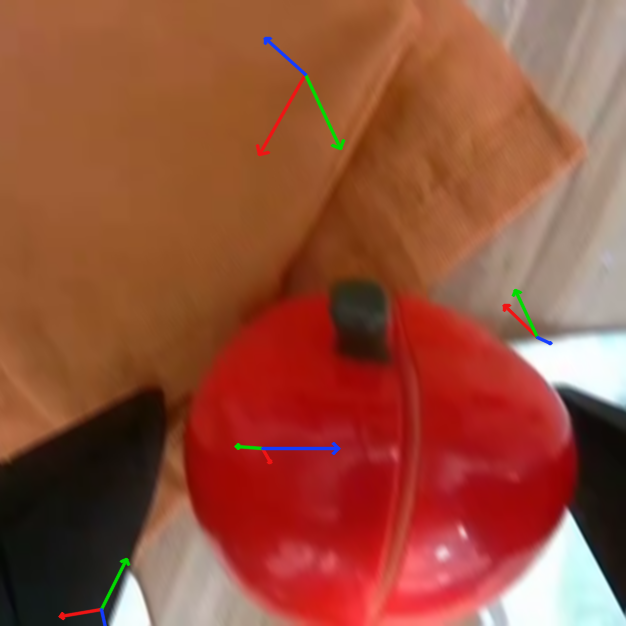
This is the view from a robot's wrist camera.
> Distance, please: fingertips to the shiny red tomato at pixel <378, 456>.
Approximately 3.7 cm
